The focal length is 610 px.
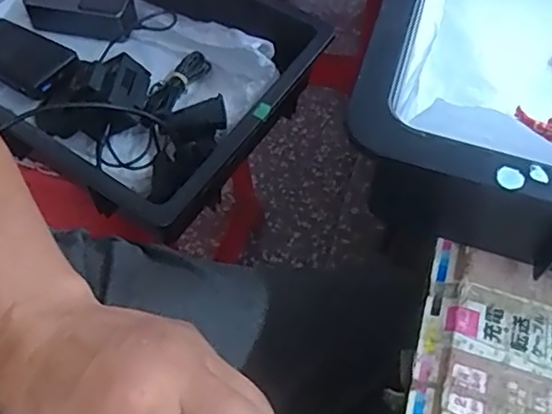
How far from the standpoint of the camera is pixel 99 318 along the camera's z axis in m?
0.274

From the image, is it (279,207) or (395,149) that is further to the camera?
(279,207)

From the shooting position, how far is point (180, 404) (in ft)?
0.776

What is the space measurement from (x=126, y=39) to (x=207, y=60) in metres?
0.117

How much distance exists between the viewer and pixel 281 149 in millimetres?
1248

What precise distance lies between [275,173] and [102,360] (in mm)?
991

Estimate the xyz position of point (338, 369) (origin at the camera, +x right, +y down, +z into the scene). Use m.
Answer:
(0.045, 0.115, 0.456)

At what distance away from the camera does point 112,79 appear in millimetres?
657

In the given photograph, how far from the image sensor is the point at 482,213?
0.330m

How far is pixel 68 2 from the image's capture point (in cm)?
74.8

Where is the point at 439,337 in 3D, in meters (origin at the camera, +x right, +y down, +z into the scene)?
(0.083, 0.066, 0.324)

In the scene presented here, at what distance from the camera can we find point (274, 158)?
123.9cm

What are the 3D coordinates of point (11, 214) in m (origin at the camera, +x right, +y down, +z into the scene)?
(-0.140, 0.004, 0.326)

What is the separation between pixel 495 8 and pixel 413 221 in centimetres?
18.2

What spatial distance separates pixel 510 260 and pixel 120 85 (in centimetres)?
46.3

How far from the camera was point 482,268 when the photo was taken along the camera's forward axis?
33.6 centimetres

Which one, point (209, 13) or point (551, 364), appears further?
point (209, 13)

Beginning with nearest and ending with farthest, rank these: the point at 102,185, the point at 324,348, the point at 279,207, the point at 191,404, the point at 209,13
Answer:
the point at 191,404 < the point at 324,348 < the point at 102,185 < the point at 209,13 < the point at 279,207

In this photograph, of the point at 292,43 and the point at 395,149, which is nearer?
the point at 395,149

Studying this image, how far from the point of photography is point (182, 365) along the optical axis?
9.59 inches

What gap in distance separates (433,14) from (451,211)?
0.134 meters

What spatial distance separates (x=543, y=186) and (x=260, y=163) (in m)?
0.989

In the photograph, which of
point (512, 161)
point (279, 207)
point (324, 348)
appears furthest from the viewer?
point (279, 207)
